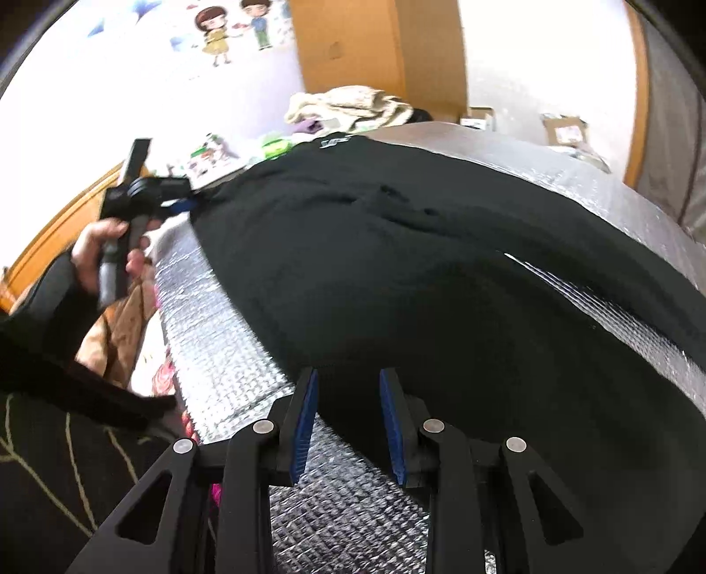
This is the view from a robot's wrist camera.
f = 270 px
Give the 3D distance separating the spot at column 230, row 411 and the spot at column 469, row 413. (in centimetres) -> 12.5 centimetres.
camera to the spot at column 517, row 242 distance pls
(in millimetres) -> 187 millimetres.
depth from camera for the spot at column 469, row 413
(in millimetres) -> 115 millimetres.
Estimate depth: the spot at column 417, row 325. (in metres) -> 0.151 metres.
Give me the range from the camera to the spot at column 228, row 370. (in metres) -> 0.153 metres.
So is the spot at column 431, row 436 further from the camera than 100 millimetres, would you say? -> No.
